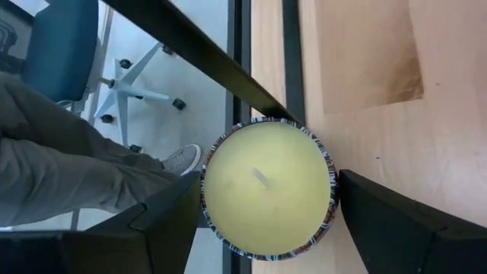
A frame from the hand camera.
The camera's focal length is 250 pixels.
How far apart are the jaw tips and the yellow candle (mm)? No need to be exact.

15 mm.

